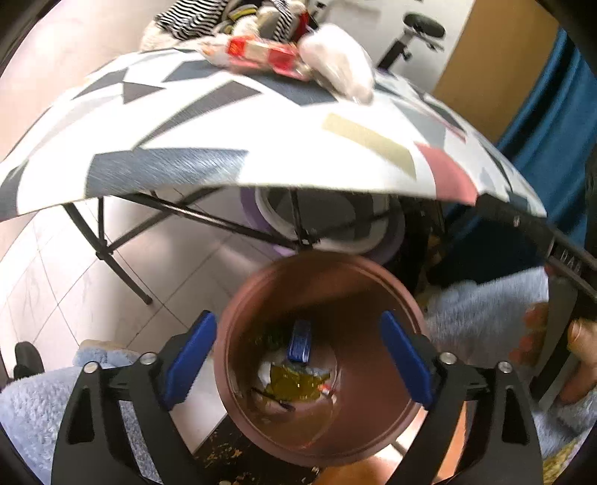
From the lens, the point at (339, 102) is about 209 mm away.
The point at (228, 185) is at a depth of 126 mm.
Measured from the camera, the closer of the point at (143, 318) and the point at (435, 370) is the point at (435, 370).
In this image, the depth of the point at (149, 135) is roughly 124 mm.
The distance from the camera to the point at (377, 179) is 151 mm.
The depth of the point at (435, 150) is 200 mm.
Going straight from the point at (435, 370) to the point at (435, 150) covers 228 mm.
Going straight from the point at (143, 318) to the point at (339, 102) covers 634 mm.
